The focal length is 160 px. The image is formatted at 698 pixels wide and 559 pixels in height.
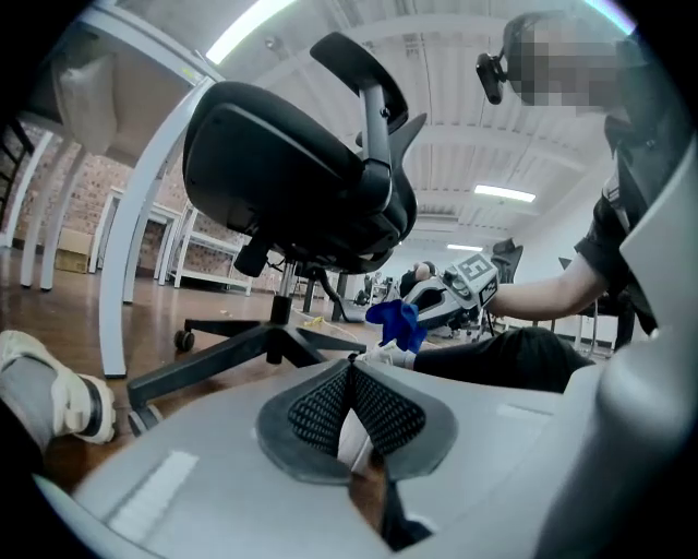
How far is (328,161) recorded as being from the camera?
0.663ft

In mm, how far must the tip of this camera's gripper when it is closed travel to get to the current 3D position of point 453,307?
248

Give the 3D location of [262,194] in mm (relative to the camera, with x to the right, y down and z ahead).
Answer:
(-151, -144, 250)

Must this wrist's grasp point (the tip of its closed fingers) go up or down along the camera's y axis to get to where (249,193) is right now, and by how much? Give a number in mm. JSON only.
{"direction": "up", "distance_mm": 200}

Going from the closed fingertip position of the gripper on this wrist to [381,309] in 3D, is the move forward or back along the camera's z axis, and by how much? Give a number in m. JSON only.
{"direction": "forward", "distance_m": 0.170}

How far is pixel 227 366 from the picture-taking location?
246 millimetres

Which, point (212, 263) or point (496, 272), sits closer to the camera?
point (496, 272)

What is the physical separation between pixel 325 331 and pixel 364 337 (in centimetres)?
26.2

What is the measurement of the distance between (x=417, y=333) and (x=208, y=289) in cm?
236.1

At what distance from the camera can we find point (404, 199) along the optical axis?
1.188 feet

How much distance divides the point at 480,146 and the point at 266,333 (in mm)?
4115

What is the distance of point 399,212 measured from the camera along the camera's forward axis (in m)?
0.346

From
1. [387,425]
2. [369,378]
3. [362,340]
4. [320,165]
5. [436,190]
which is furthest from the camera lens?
[436,190]

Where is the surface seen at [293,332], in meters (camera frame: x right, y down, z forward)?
(-0.132, 0.130, 0.373)

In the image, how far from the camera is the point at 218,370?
22.8cm

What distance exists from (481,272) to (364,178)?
257 mm

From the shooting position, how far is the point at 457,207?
159.72 inches

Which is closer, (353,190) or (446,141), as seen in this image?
(353,190)

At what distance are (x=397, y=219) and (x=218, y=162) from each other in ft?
1.143

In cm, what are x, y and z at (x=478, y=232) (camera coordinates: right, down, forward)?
(435.6, -156.3, 467.2)

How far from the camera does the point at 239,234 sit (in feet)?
7.909

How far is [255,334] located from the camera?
1.044 feet

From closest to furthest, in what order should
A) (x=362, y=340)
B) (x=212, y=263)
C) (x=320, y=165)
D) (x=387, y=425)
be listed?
(x=387, y=425)
(x=320, y=165)
(x=362, y=340)
(x=212, y=263)

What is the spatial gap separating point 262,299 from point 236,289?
80.1cm

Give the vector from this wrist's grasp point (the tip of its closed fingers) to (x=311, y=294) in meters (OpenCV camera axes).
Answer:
(-0.430, 0.126, 1.694)

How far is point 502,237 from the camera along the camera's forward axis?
4356 mm

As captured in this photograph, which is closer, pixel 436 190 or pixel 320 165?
pixel 320 165
